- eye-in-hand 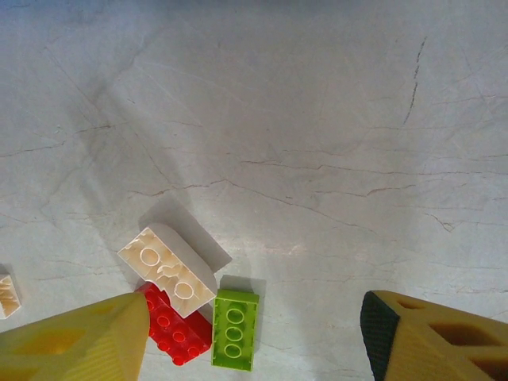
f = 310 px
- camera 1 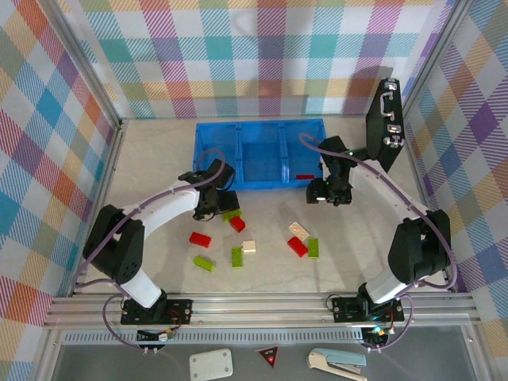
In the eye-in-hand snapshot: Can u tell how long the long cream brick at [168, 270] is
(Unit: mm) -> 64 millimetres
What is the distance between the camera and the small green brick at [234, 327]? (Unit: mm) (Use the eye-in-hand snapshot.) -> 224 millimetres
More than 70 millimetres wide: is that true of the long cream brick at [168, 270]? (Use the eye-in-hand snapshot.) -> no
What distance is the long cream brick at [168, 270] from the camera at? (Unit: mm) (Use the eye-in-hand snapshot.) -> 206 millimetres
